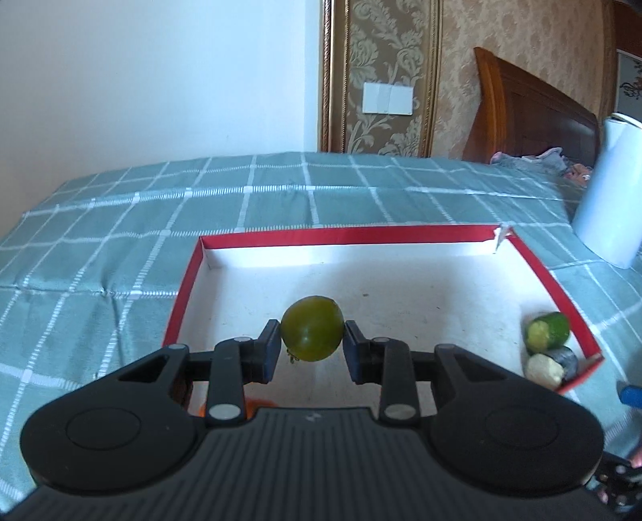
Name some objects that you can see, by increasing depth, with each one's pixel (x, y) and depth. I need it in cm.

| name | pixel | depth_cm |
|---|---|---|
| white vegetable piece | [541, 369] | 14.8 |
| cucumber piece | [551, 330] | 17.1 |
| white box with red rim | [475, 288] | 25.3 |
| white wall switch | [378, 98] | 74.8 |
| wooden headboard | [519, 114] | 90.4 |

